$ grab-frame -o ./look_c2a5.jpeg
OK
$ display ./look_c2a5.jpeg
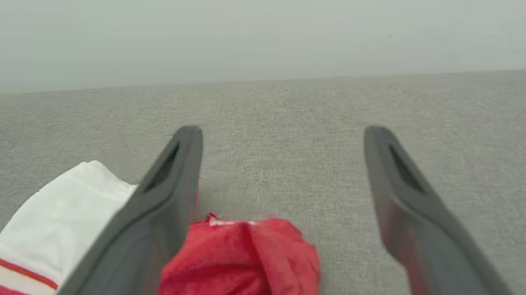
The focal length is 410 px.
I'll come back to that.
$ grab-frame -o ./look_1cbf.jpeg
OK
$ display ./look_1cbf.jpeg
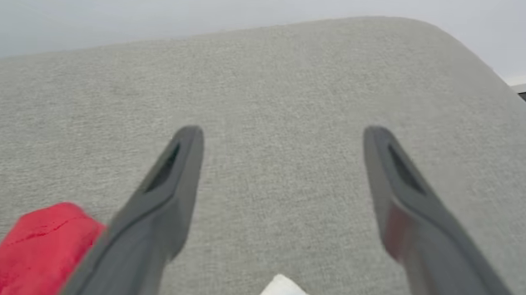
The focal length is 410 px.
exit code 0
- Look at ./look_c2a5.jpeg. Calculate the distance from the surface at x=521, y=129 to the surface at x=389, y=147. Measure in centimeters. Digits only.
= 30.2
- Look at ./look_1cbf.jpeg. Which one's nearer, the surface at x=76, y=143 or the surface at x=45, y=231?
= surface at x=45, y=231
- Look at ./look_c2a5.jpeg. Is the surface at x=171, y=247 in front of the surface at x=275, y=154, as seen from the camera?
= yes
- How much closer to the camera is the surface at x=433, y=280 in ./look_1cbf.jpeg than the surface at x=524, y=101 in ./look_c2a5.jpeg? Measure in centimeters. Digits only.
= 29.6
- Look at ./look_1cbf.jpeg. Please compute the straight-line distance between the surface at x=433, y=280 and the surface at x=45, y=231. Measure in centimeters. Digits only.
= 20.6
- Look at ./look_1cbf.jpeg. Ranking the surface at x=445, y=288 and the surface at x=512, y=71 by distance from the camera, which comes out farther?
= surface at x=512, y=71
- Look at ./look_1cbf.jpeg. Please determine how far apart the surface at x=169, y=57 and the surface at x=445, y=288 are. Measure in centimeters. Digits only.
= 36.6
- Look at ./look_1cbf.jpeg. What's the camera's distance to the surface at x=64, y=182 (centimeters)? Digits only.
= 27.4
